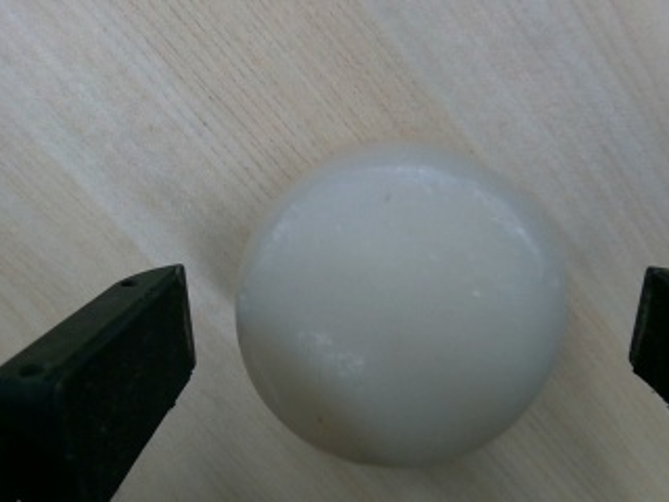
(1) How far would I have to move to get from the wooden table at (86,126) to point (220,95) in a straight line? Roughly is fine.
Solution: ~3 cm
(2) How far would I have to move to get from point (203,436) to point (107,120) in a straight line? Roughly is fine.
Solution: ~9 cm
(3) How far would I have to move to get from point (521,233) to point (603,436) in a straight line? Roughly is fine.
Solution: ~8 cm
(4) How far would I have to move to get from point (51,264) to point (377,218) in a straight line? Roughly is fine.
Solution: ~9 cm
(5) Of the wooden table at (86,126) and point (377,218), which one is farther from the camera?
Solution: the wooden table at (86,126)
